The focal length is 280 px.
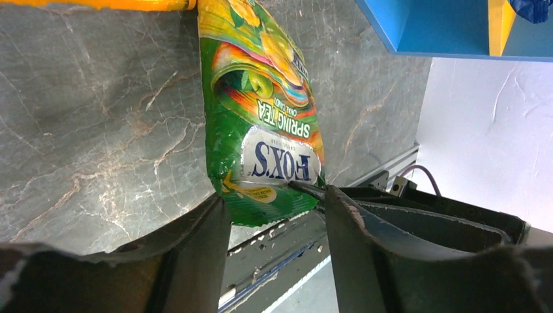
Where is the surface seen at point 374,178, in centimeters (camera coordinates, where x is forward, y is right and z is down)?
(51.8, 17.3, 3.9)

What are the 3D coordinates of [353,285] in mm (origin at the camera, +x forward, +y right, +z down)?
(92, 24, 42)

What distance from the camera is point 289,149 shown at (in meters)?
0.18

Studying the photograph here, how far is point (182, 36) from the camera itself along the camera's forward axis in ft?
0.62

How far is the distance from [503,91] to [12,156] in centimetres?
73.7

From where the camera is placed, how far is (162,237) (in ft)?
0.27

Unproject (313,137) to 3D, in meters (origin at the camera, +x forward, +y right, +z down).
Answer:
(0.218, 0.025, -0.015)

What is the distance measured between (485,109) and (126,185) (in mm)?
684

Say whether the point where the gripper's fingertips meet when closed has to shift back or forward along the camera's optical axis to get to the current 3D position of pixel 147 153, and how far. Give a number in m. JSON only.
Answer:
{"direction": "forward", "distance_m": 0.043}

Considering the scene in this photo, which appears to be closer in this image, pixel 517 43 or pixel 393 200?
pixel 393 200

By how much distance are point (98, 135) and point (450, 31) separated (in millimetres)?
432

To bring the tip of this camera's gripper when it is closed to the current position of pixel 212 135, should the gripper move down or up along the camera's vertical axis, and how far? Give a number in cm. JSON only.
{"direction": "up", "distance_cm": 2.9}

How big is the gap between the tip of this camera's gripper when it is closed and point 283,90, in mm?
74

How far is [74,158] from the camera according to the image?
0.16 metres

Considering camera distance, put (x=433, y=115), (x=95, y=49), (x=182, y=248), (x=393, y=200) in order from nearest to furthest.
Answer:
(x=182, y=248), (x=95, y=49), (x=393, y=200), (x=433, y=115)

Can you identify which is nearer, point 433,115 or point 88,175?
point 88,175

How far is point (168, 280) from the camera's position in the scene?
0.07 m

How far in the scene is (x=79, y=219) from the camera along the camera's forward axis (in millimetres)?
171

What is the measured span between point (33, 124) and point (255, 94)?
0.12 metres

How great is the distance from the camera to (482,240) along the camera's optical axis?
0.481ft

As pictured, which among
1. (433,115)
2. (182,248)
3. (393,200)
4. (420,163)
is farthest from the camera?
(420,163)

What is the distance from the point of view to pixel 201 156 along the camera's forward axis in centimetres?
22.6

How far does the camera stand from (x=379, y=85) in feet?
1.44

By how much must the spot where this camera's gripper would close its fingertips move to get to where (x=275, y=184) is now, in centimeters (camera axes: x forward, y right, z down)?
(1.0, -0.1, -0.3)

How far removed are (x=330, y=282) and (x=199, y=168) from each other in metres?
0.38

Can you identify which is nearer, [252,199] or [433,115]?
[252,199]

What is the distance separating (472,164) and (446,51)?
0.36m
